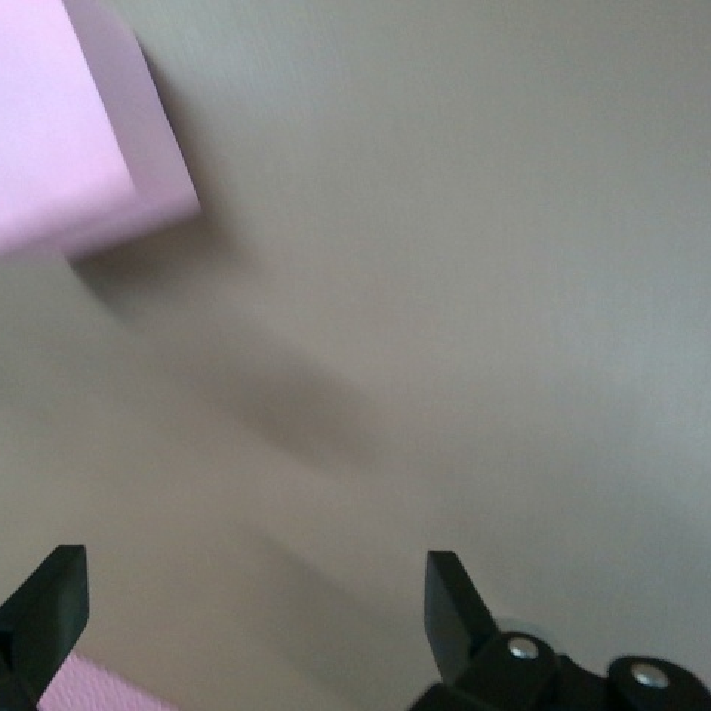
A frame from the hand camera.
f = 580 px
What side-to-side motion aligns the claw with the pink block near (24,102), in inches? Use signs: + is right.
-2.4

